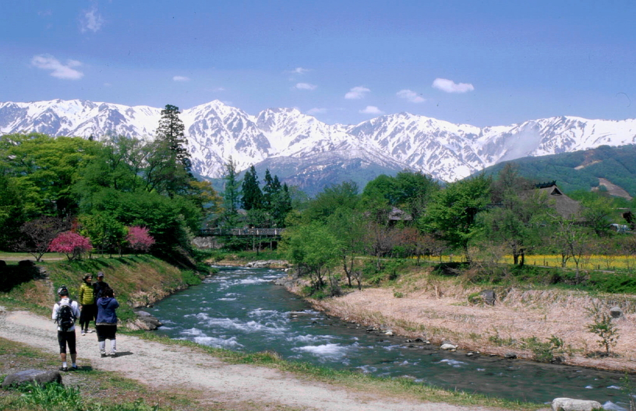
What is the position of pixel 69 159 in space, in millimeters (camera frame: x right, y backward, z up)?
(-26085, -46438, 4852)

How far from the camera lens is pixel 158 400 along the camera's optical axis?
938 centimetres

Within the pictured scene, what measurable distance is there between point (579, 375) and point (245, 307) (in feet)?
67.8

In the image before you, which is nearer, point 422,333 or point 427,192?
point 422,333

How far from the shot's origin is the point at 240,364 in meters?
13.4

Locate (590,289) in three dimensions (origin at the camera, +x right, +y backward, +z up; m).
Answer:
(15.03, -24.44, -4.64)

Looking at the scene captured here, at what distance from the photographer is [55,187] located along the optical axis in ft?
150

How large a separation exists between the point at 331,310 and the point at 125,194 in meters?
26.9

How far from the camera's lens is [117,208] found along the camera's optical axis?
42625 millimetres

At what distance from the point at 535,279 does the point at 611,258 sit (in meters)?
5.87

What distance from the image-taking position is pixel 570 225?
93.2ft

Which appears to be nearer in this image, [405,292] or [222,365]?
[222,365]

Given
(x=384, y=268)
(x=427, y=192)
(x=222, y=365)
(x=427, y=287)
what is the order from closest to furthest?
(x=222, y=365)
(x=427, y=287)
(x=384, y=268)
(x=427, y=192)

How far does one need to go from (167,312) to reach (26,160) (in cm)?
2738

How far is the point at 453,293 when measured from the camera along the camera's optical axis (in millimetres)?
30312

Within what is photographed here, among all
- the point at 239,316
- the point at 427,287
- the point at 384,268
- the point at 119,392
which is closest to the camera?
the point at 119,392

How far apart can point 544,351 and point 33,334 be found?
64.5 ft

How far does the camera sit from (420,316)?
25.3 m

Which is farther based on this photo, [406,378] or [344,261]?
[344,261]

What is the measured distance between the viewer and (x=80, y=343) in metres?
14.5

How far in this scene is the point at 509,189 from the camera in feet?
134

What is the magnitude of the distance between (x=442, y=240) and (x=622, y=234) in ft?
45.6

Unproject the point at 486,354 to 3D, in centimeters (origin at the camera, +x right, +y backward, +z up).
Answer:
(724, -1909, -644)
